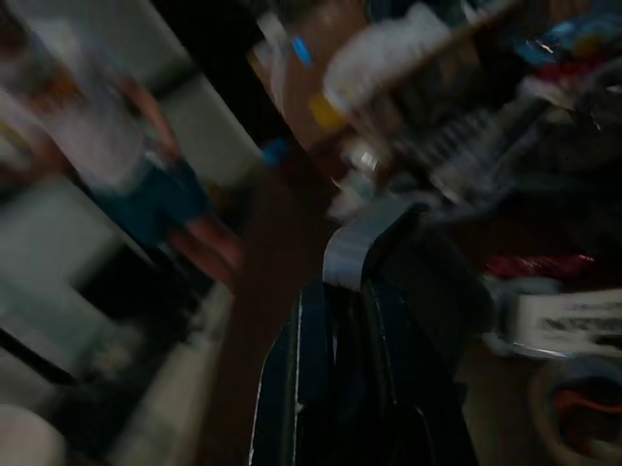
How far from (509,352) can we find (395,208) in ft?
0.55

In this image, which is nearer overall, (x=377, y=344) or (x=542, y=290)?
(x=377, y=344)

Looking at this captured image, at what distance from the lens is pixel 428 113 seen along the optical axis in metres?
0.38

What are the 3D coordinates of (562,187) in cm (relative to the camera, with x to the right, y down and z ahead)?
(15.6, -2.6, 24.6)

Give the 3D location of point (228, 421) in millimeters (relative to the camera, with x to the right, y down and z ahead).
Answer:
(-73, 163, 329)

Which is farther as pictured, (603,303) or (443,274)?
(603,303)

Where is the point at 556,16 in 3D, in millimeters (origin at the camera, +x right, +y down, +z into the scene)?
(231, -204, 374)

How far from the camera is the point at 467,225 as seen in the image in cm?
35.9

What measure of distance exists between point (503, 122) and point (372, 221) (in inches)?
11.04

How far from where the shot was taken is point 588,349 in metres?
0.21

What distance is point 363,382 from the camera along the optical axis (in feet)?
0.25

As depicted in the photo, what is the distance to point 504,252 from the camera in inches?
12.02

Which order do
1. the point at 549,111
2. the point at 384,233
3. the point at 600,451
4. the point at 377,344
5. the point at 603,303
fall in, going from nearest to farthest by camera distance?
the point at 377,344 < the point at 384,233 < the point at 600,451 < the point at 603,303 < the point at 549,111

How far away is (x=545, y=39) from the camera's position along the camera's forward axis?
38.6cm

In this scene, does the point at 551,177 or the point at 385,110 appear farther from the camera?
the point at 385,110

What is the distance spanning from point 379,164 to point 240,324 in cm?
27.7

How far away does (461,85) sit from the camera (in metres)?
0.38

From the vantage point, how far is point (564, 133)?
9.86 inches

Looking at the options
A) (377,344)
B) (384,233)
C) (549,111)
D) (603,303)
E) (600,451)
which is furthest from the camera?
(549,111)

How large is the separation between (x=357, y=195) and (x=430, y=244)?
1.253 feet

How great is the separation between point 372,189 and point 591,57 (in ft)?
0.82

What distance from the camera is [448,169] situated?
1.160 ft

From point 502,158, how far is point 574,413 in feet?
0.70
